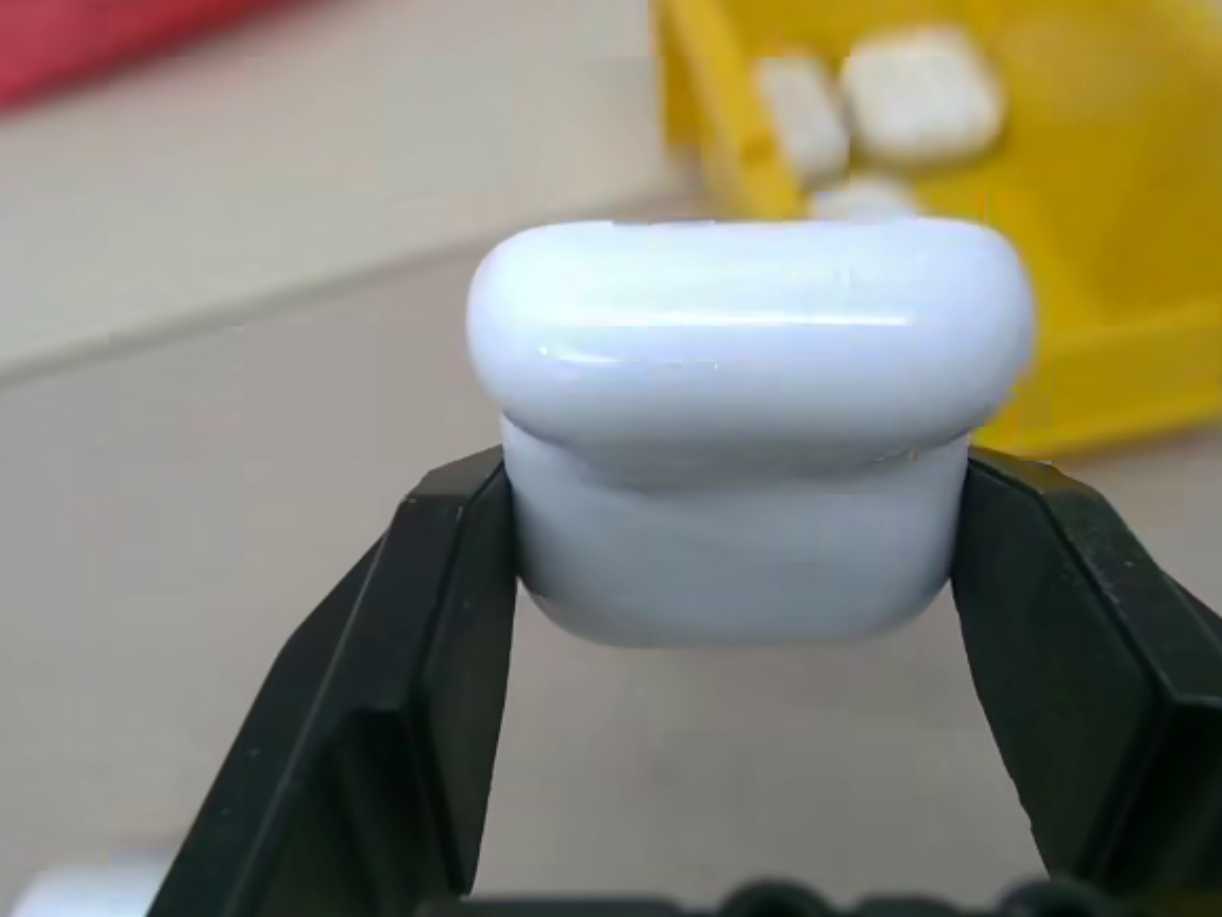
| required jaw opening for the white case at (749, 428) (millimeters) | 45 |
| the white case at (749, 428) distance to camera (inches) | 2.8 |
